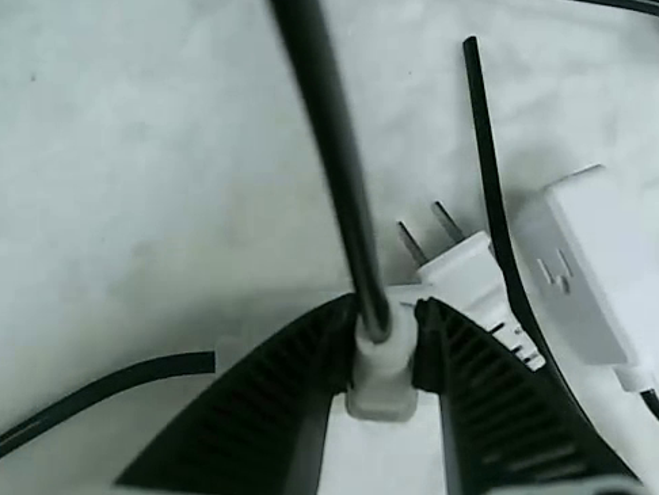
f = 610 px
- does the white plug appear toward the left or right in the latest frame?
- Right.
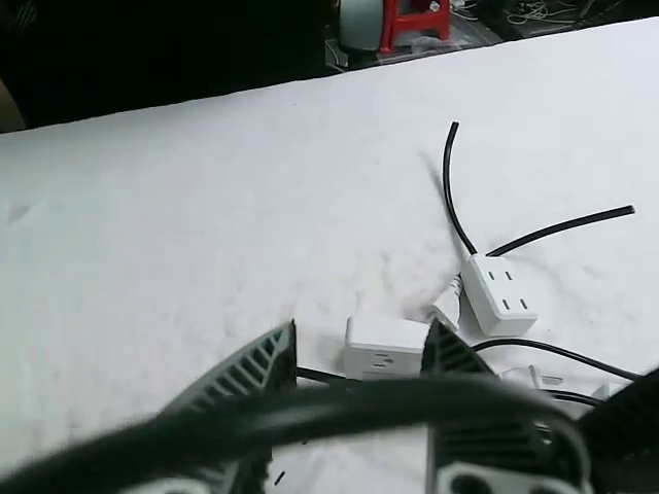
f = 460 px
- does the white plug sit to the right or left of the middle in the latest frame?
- Right.
